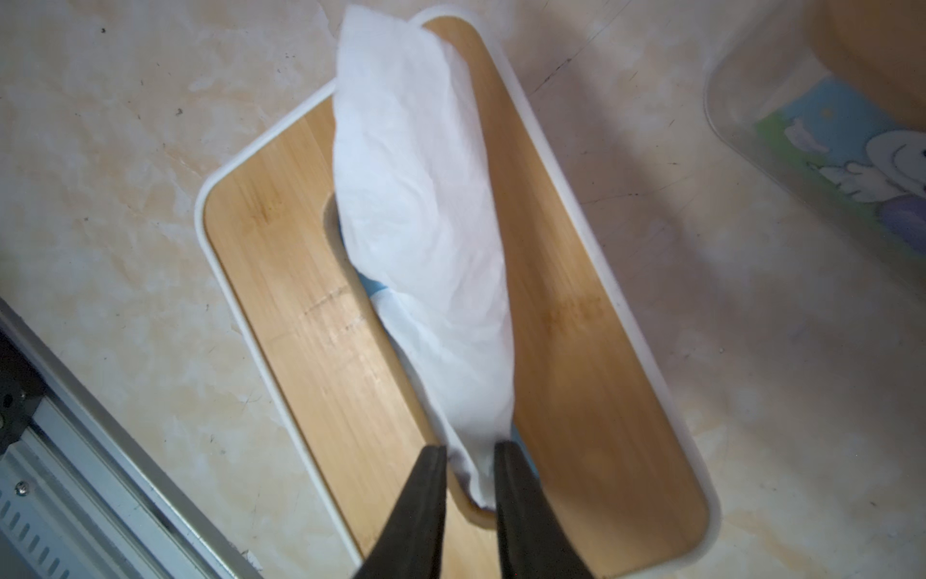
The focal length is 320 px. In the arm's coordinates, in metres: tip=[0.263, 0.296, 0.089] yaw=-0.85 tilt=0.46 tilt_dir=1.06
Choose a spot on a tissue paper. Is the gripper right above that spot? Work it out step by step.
Tissue paper: at (426, 200)
Where the gripper would land: (492, 382)
Error right in the picture ≈ -0.008 m
Error up in the picture ≈ 0.070 m
Picture right, in the arm's axes = (cos(yaw), sin(yaw)) = (cos(-0.85), sin(-0.85)) = (0.660, -0.751)
Picture up, in the arm's axes = (-sin(yaw), cos(yaw)) = (0.751, 0.660)
Move = error right × picture right + error up × picture up = -0.008 × (0.660, -0.751) + 0.070 × (0.751, 0.660) = (0.047, 0.052) m
Target = tip + move = (0.263, 0.296) + (0.047, 0.052) = (0.310, 0.348) m
Distance to move = √(0.047² + 0.052²) = 0.070 m
Lined up (within 0.02 m)? 0.070 ≥ 0.02, so no
